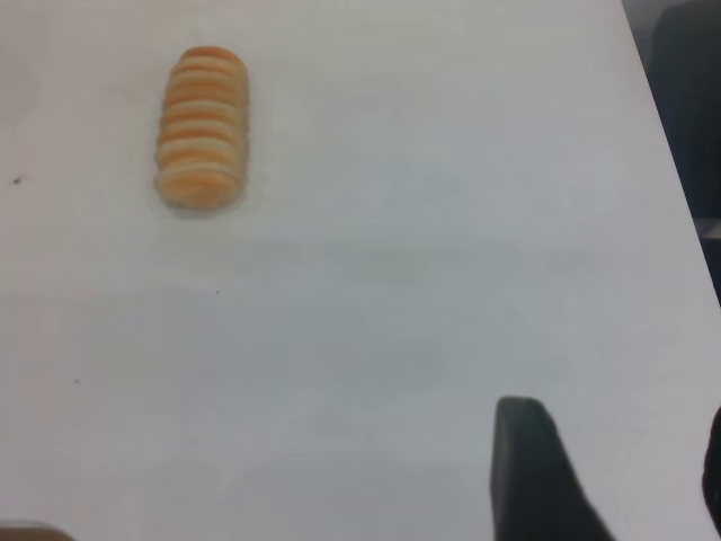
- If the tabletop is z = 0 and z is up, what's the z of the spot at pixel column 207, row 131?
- ~0.042 metres
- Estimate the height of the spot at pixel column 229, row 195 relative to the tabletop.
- ~0.020 metres
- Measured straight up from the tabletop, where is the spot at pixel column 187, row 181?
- ~0.034 metres
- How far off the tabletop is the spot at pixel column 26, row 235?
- ~0.000 metres
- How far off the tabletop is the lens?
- ~0.422 metres
